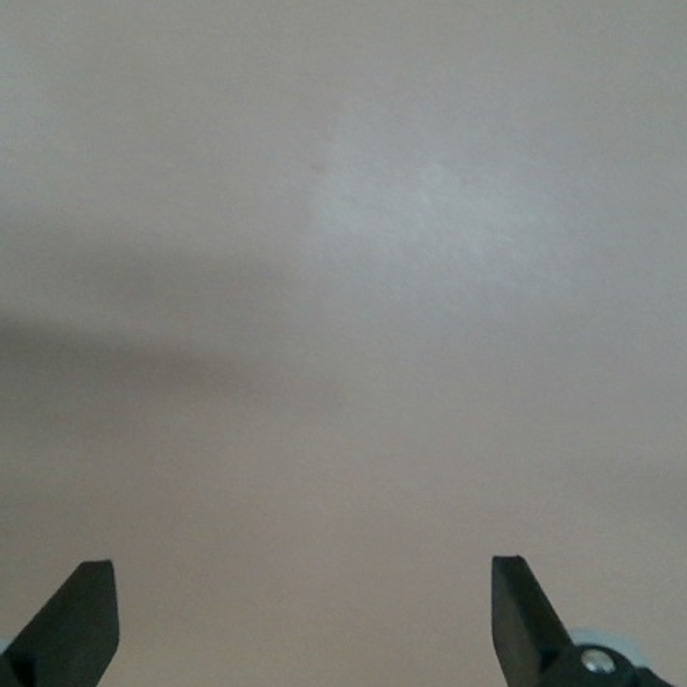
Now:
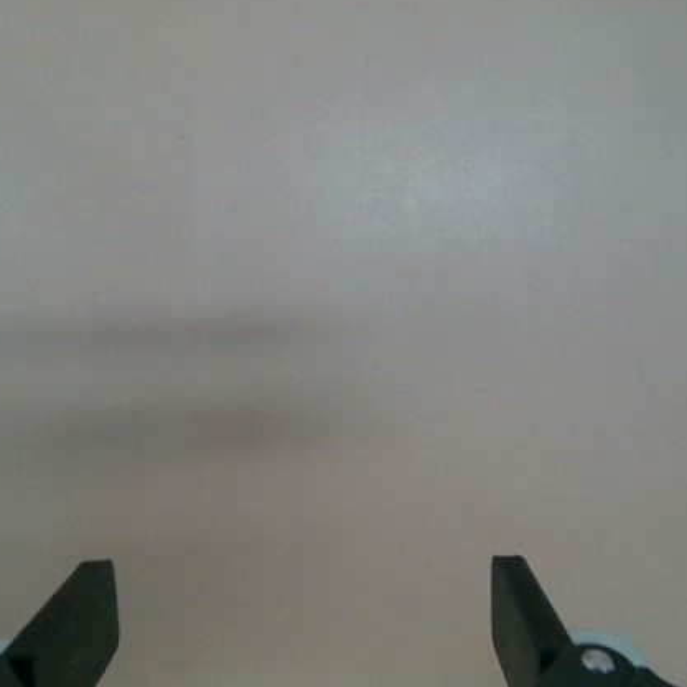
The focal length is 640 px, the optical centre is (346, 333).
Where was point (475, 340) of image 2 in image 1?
[560, 453]
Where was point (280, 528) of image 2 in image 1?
[305, 606]
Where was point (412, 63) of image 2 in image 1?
[576, 151]
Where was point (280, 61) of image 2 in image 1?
[439, 112]
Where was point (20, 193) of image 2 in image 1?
[110, 182]
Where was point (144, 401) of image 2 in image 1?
[191, 442]
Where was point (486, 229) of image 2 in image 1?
[603, 342]
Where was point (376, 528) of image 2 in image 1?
[406, 625]
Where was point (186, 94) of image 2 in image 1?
[328, 121]
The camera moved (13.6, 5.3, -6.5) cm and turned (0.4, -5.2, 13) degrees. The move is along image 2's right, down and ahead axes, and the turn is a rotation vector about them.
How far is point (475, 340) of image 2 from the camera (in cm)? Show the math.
Match in image 1: (560, 453)
Lens distortion: small
Corrected for the turn = (560, 453) rotated by (-0.4, 5.2, -13) degrees = (650, 402)
Shift in x = 650 − 475 = 175 px
Pixels from centre = 650 − 346 = 304 px
Depth = (focal length × move right − pixels from centre × move ahead) / shift = (640 × 13.6 − 304 × (-6.5)) / 175 = (8704 − (-1976)) / 175 = 10680 / 175 = 61.0 cm
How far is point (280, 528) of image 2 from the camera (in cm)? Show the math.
Match in image 1: (305, 606)
Lens distortion: small
Corrected for the turn = (305, 606) rotated by (-0.4, 5.2, -13) degrees = (426, 608)
Shift in x = 426 − 280 = 146 px
Pixels from centre = 426 − 346 = 80 px
Depth = (focal length × move right − pixels from centre × move ahead) / shift = (640 × 13.6 − 80 × (-6.5)) / 146 = (8704 − (-520)) / 146 = 9224 / 146 = 63.2 cm
